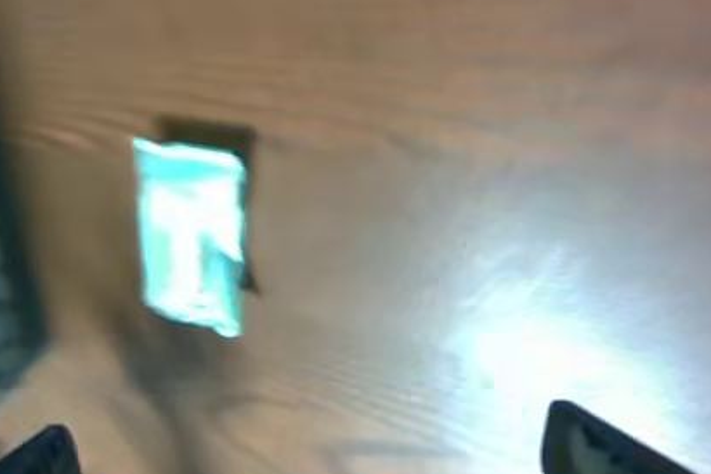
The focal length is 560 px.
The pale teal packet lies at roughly 35.1 cm from the camera.
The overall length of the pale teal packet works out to 11.5 cm.
